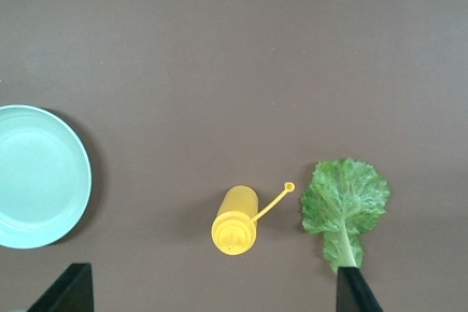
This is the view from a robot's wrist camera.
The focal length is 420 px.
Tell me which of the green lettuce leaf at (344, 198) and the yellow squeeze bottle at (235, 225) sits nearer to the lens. Between the green lettuce leaf at (344, 198) and the yellow squeeze bottle at (235, 225), the one more in the foreground is the yellow squeeze bottle.
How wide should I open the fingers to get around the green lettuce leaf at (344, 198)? The physical width of the green lettuce leaf at (344, 198) comes out to 10.6 centimetres.
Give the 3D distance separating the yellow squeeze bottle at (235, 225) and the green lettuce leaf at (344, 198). The green lettuce leaf at (344, 198) lies at a distance from the yellow squeeze bottle at (235, 225) of about 19.1 centimetres.
